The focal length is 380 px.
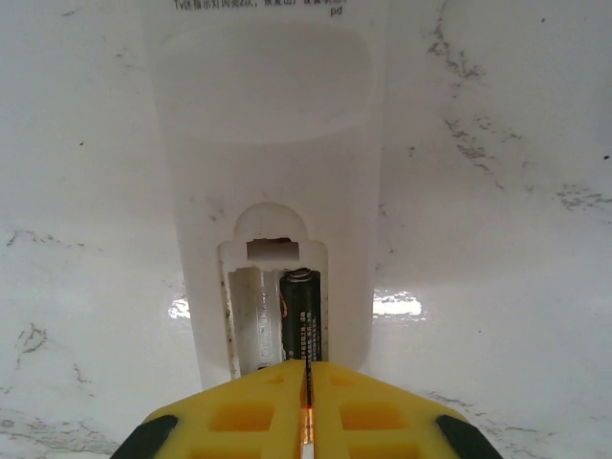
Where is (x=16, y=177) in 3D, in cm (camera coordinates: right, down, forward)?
(-8.0, -1.5, 10.3)

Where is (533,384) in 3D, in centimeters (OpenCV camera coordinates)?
(7.4, 4.9, 12.1)

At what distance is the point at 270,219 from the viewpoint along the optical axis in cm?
8.3

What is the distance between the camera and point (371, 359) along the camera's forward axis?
12.0cm

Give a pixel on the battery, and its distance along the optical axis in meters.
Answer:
(303, 316), 0.091 meters

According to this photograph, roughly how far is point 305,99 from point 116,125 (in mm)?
54

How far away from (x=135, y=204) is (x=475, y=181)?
0.09 meters

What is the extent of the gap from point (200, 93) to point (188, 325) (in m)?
0.07

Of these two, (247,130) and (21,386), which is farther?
(21,386)

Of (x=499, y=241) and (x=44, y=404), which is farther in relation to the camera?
(x=44, y=404)

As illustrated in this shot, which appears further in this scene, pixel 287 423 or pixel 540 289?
pixel 540 289

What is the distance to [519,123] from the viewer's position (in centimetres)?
9.1

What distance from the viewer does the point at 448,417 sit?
63 mm

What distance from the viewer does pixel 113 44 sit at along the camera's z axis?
0.292ft

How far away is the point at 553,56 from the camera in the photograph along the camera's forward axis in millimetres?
85

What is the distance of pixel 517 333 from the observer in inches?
4.47

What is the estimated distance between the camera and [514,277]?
10.7 centimetres

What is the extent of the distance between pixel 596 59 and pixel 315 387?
9.6 centimetres

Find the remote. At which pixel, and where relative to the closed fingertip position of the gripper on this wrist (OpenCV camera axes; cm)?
[268,115], offset (-0.8, -5.9, -1.8)
